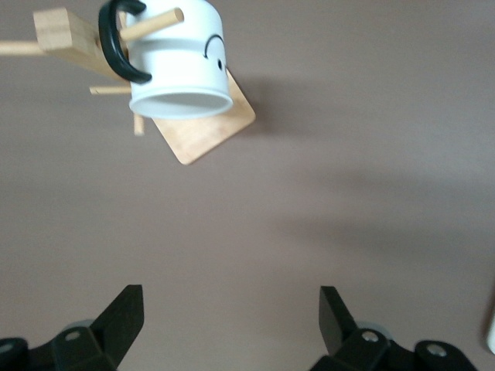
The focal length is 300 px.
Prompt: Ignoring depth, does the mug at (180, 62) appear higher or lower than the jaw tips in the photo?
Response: higher

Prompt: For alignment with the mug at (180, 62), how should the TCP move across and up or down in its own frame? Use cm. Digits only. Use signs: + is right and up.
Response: (-4.6, 15.7)

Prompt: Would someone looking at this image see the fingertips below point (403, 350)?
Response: no

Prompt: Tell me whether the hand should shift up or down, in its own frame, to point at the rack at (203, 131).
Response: up

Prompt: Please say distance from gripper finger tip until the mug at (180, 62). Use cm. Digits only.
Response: 18.8

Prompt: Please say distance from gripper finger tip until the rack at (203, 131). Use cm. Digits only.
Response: 40.9

